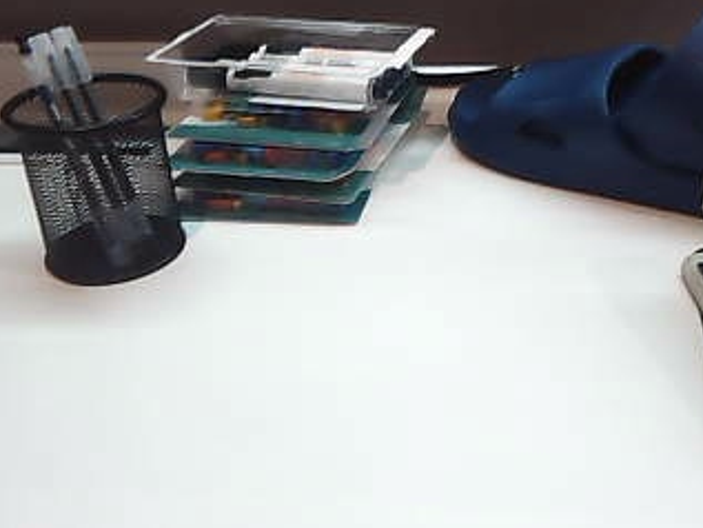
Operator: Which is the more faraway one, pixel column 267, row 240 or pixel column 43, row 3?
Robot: pixel column 43, row 3
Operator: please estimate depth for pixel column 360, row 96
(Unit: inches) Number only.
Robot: 26
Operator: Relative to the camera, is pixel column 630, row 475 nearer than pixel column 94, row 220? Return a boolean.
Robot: true
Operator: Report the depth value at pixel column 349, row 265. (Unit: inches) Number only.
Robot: 24
